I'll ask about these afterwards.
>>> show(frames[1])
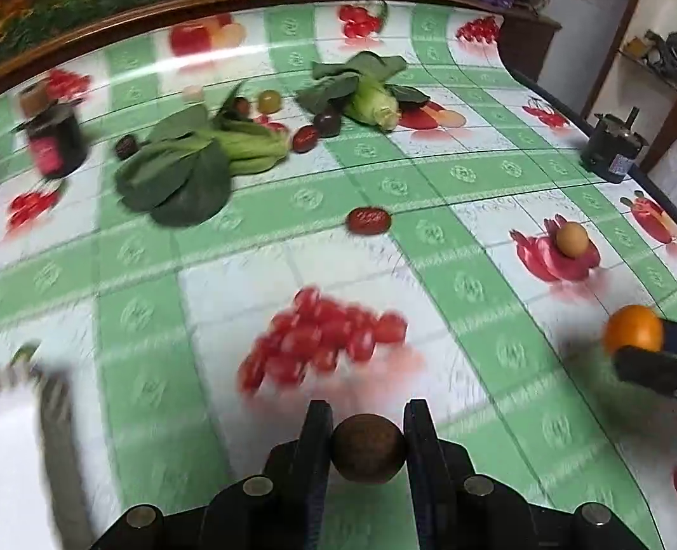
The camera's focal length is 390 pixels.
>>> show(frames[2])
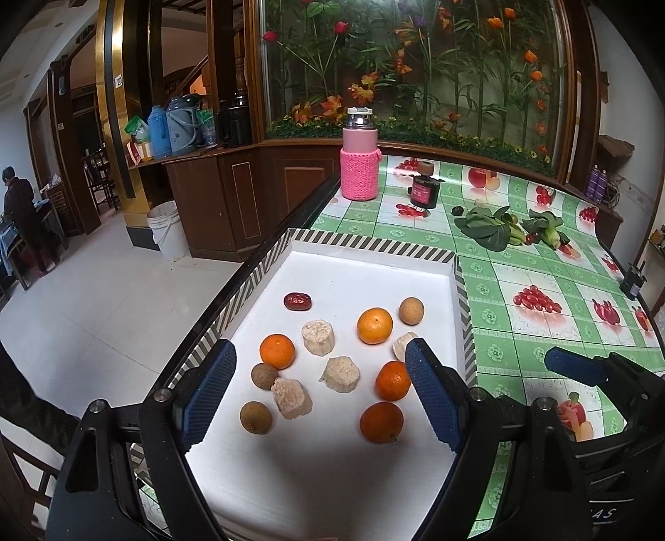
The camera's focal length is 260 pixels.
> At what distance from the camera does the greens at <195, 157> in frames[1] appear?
The greens at <195, 157> in frames[1] sits about 25.4 cm away.
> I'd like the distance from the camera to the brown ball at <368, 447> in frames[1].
10.2 cm from the camera.
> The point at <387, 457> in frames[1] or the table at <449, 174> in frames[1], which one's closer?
The closer one is the point at <387, 457> in frames[1].
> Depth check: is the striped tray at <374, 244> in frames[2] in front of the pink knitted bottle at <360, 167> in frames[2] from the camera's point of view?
yep
